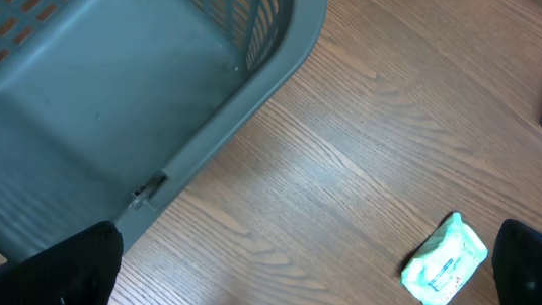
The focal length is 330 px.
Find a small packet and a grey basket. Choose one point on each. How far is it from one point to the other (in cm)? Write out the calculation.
Small packet: at (442, 265), depth: about 44.8 cm
Grey basket: at (143, 36), depth: about 43.9 cm
Gap across the image: about 51.1 cm
Depth gap = 44.8 - 43.9 = 0.9 cm
Total distance = sqrt(gap across the image^2 + depth gap^2) = sqrt(51.1^2 + 0.9^2) = 51.1 cm
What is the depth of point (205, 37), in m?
0.449
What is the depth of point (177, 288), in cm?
43.4
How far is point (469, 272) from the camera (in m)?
0.455
